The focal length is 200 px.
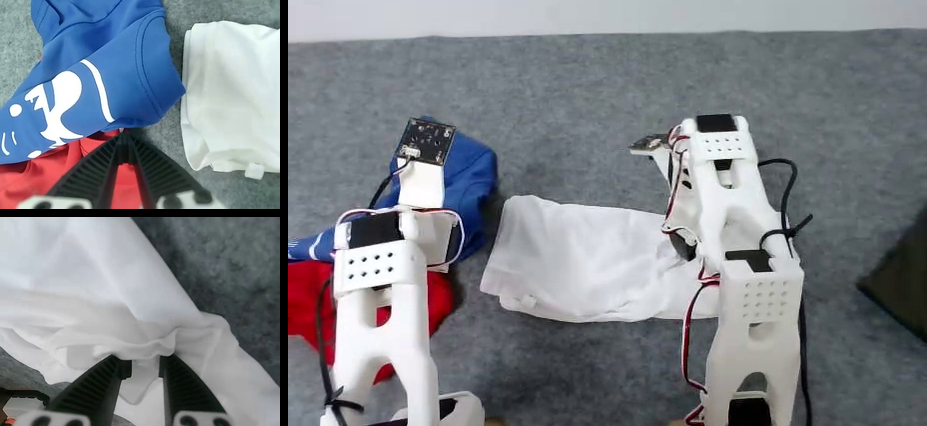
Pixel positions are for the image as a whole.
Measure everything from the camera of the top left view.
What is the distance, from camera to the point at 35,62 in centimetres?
20.9

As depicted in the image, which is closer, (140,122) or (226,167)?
(140,122)

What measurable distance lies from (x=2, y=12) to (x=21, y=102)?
0.392ft

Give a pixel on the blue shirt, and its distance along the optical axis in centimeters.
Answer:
(110, 57), 14.4 centimeters

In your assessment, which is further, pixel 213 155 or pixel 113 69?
pixel 213 155

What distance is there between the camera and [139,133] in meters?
0.198

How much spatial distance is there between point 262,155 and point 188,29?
13.0cm

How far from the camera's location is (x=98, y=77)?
143mm

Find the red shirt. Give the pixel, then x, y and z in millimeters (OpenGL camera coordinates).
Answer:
[26, 183], at (-94, -66, -164)

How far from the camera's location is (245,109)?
164mm

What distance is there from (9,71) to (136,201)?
187mm

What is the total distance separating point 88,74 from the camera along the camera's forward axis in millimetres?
149

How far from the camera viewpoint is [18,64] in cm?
21.1

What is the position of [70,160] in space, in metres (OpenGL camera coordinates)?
(-0.060, -0.048, -0.171)

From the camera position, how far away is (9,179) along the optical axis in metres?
0.162

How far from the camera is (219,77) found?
0.167 m

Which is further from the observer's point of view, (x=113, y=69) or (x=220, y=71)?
(x=220, y=71)

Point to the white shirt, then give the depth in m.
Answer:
(232, 87), 0.164 m

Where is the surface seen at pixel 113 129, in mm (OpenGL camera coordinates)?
(-21, -20, -156)

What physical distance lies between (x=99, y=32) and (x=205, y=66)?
10.0 centimetres
